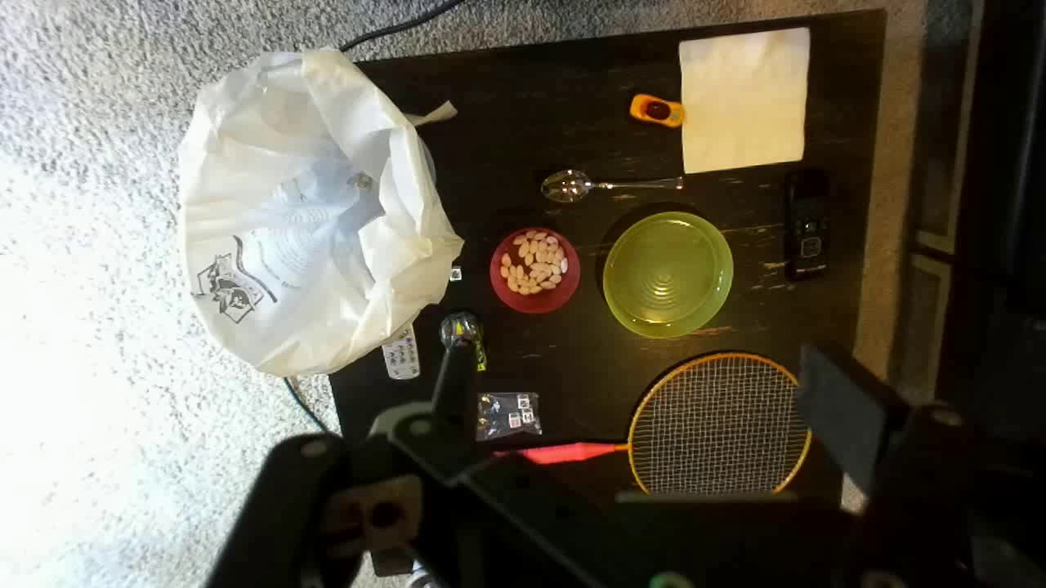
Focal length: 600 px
Operator: If this photo were flipped vertically, top to bottom, would the black phone located at <807, 182> be on the right or left side of the spoon located at <568, 184>?
Robot: right
Operator: If the gripper were lined up over the spoon located at <568, 184> but meant to reach the black phone located at <807, 182>, which way should it shift in the image, left or right?
Robot: right
Operator: Which side of the image centre has room free of the paper located at <742, 92>, right or left?
Robot: left
Operator: Suppose a toy car drives from the paper located at <742, 92> straight to the photo's right side. Does it have to cross the middle of the photo?
Robot: no
